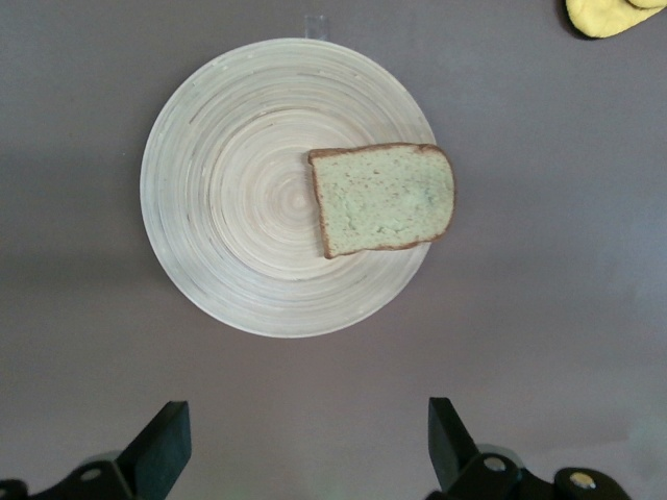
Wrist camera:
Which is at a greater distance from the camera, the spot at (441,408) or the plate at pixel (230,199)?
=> The plate at pixel (230,199)
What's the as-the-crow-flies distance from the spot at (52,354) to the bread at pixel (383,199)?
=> 397 mm
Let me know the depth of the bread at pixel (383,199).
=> 421 mm
